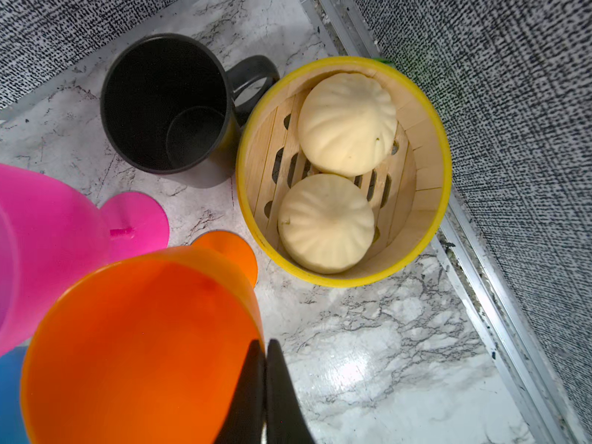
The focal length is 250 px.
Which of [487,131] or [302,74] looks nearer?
[302,74]

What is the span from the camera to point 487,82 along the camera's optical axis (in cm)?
22.7

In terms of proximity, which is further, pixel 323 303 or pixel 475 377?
pixel 475 377

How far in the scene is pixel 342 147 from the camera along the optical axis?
0.610 ft

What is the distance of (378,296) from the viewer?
0.867ft

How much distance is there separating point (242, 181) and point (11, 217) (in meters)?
0.12

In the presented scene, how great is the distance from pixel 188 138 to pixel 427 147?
208mm

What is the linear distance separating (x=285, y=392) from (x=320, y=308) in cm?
19.3

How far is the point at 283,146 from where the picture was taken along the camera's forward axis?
219 mm

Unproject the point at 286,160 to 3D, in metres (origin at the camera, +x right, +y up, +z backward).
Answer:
(-0.010, 0.051, -0.220)

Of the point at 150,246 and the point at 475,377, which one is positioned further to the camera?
the point at 475,377

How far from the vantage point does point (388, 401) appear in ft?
0.88

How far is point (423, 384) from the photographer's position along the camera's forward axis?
272 mm

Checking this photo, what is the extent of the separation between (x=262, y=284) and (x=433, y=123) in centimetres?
19.1

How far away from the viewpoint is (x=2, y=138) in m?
0.21

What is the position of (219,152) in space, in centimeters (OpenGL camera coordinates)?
(-5.0, 4.2, -15.6)

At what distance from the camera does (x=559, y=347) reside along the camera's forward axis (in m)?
0.30

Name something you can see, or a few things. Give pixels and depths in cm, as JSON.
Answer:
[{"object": "yellow-rimmed bamboo steamer", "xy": [342, 282], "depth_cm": 19.3}, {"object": "black mug", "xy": [165, 104], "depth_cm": 19.7}]
